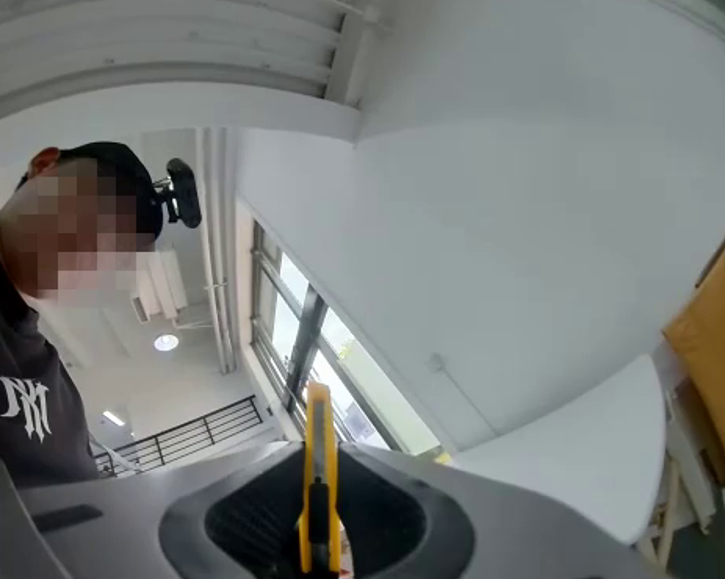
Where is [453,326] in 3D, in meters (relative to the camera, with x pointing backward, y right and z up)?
(-1.197, 0.469, -0.179)

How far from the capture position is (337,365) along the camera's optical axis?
2.601 metres

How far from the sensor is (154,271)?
3.233m

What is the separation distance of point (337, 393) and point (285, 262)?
1.936 meters

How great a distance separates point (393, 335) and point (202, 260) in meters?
4.079

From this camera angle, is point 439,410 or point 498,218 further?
point 439,410

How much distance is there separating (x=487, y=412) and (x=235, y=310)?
4.582 m

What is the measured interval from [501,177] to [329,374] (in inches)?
104.30

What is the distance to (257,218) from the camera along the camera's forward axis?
2781 millimetres

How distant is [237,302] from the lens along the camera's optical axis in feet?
13.829

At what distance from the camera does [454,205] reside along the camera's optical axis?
3.507 ft

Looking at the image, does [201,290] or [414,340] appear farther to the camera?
[201,290]

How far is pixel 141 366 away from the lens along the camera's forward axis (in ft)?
13.523

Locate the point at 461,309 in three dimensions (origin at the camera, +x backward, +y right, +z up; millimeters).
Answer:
(-1151, 486, -87)

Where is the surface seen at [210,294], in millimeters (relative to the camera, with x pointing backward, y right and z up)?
(-3948, -2879, -34)

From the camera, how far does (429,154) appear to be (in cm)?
108.9

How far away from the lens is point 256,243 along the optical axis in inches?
148.80

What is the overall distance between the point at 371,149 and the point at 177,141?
3.535 metres

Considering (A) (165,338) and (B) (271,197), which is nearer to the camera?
(B) (271,197)

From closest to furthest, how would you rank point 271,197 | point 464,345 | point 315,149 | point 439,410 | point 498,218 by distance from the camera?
point 498,218 → point 464,345 → point 439,410 → point 315,149 → point 271,197

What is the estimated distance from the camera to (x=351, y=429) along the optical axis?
2.672 meters

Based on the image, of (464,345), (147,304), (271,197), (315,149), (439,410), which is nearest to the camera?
(464,345)

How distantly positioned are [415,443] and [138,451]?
584.7cm
